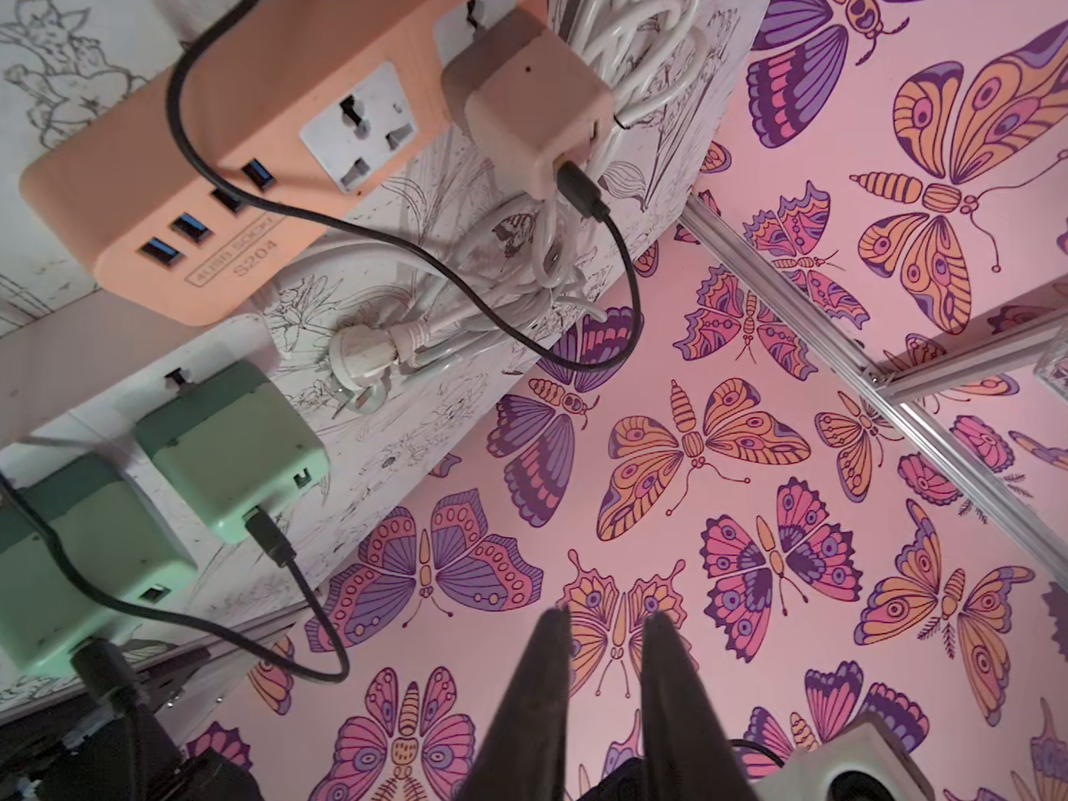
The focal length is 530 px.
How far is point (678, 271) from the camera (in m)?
0.834
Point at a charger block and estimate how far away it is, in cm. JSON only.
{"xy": [121, 543], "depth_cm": 16.0}
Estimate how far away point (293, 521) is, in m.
0.439
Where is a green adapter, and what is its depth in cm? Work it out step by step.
Pixel: (230, 442)
Edge pixels: (184, 387), (283, 509)
Apparent span = √((283 - 184)² + (509 - 387)²) = 157 px
Real span ≈ 5.3 cm
Distance from the camera = focal length × real span / apparent span = 530 × 5.3 / 157 = 17.9 cm
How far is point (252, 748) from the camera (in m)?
0.630
